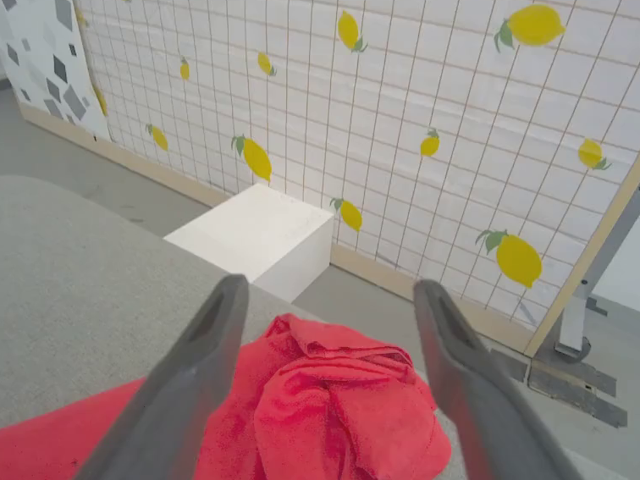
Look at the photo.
Input: ok so the surface at 427,144 and the surface at 262,100, which one is further away from the camera in this shot
Output: surface at 262,100
Input: ok so the lemon-patterned grid panel at pixel 417,99 and the surface at 284,64, which one is further away from the camera in this shot
Output: surface at 284,64
Input: ok so the surface at 317,152 and the surface at 425,420, which one is further away from the camera in this shot
Output: surface at 317,152
Input: ok so the surface at 167,13 and the surface at 17,161, which one is further away from the camera in this shot
Output: surface at 17,161
Input: Let me check the distance from the lemon-patterned grid panel at pixel 417,99 to the surface at 167,13. I need it in inches. Leave out the unit.
Output: 23.1
